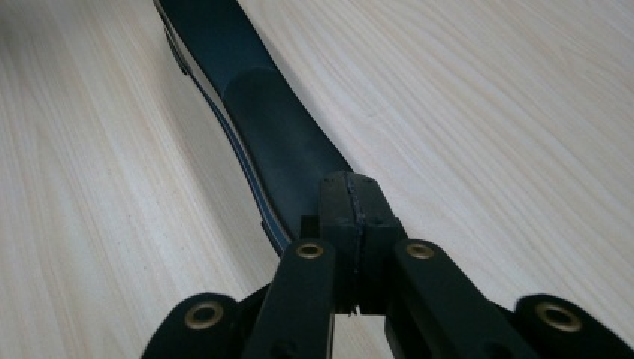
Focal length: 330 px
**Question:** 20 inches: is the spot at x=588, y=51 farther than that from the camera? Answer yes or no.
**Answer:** no

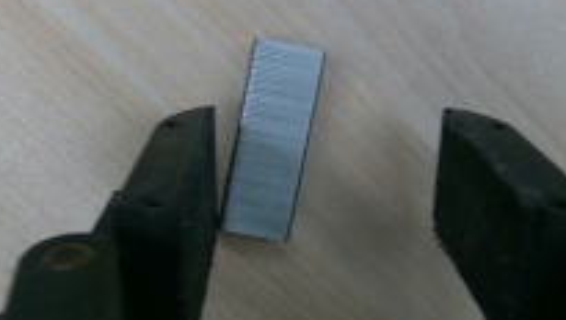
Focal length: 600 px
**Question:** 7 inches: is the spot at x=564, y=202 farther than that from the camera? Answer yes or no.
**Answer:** no

